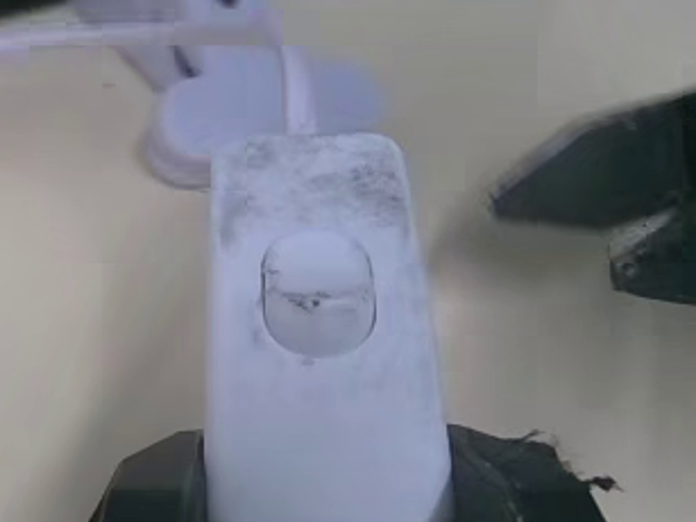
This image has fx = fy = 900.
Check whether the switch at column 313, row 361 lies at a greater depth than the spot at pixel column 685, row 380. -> Nope.
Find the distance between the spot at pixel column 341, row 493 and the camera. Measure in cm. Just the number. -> 8.1
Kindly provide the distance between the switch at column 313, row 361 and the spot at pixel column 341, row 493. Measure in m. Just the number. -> 0.015
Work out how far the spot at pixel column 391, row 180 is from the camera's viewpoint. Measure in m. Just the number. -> 0.110
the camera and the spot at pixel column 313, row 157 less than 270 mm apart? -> Yep.
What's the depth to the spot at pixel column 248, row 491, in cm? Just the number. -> 8.3
